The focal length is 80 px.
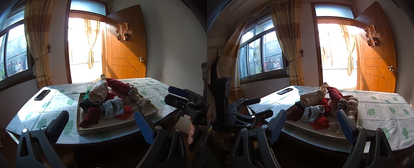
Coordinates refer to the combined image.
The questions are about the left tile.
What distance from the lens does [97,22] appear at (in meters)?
2.443

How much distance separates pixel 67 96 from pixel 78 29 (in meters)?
2.970

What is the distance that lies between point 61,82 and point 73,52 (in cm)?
191.1

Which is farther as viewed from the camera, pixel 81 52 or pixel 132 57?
pixel 81 52

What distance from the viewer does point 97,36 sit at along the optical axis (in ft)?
8.939

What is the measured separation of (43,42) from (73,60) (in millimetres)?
1982

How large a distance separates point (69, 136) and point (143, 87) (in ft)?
1.830

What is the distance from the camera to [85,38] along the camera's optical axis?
2542 millimetres

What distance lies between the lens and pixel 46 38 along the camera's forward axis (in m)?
0.731

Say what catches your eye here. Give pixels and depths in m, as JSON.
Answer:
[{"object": "beige roll", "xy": [99, 94], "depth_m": 0.292}, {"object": "shallow cream drawer tray", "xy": [103, 130], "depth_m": 0.213}, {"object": "table", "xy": [39, 111], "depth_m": 0.297}, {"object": "orange wooden door", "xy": [127, 51], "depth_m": 1.076}, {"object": "dark red roll", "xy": [118, 86], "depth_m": 0.362}, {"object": "black phone", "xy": [42, 95], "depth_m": 0.454}]

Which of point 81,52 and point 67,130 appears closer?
point 67,130

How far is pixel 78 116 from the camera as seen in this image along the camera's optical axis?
0.277m

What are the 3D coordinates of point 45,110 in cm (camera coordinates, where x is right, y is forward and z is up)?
(-28.1, 31.1, -10.9)

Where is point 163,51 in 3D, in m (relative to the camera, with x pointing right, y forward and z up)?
(0.809, 0.707, 0.483)

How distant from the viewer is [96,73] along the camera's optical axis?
10.663 ft

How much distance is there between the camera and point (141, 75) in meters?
1.013

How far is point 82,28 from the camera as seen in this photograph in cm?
229.3
